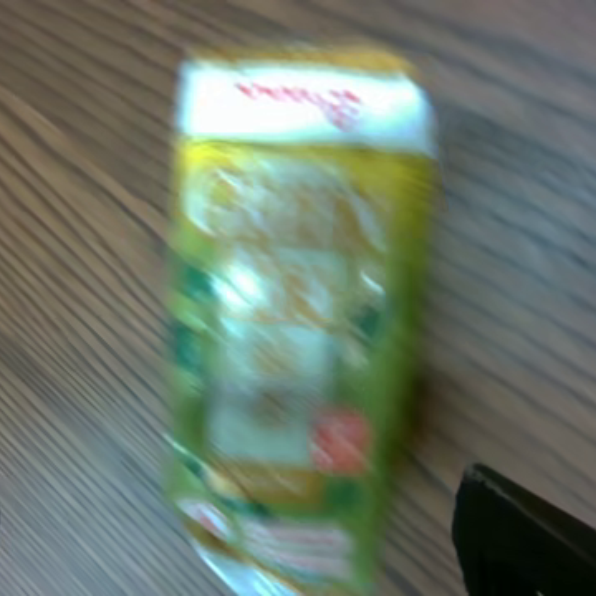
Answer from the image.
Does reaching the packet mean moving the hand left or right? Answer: right
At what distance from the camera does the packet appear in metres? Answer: about 0.12 m
